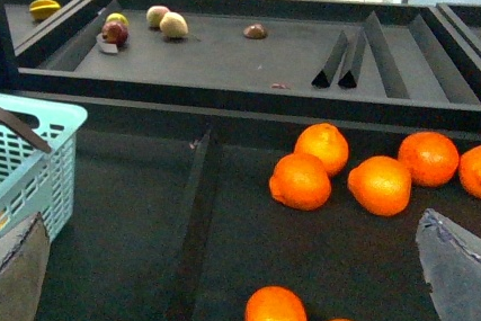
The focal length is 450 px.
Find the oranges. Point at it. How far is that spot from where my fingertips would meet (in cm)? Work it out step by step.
Where the fingertips would meet: at (221, 222), depth ≈ 10.0 cm
Oranges: at (329, 163), depth ≈ 74.5 cm
Ahead = object depth − fingertip depth = 74.5 − 10.0 = 64.5 cm
Right of the fingertips ≈ 23.0 cm
Down from the fingertips ≈ 4.8 cm
Total distance = √(ahead² + right² + down²) = √(64.5² + 23.0² + 4.8²) = 68.6 cm
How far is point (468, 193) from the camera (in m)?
0.736
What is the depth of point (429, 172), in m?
0.717
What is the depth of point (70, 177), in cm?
66.0
